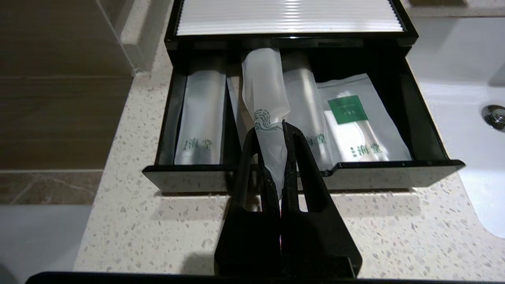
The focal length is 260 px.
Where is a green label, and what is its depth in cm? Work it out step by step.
Location: (355, 118)
Edge pixels: (332, 113), (362, 106)
Apparent span = sqrt((362 - 332)**2 + (113 - 106)**2) = 31 px
True span ~ 2.8 cm
Depth = focal length * true span / apparent span = 260 * 2.8 / 31 = 23.5 cm
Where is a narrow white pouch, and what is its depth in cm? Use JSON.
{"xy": [265, 98], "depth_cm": 15.4}
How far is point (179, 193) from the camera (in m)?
0.22
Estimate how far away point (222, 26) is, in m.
0.22
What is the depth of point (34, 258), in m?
0.41
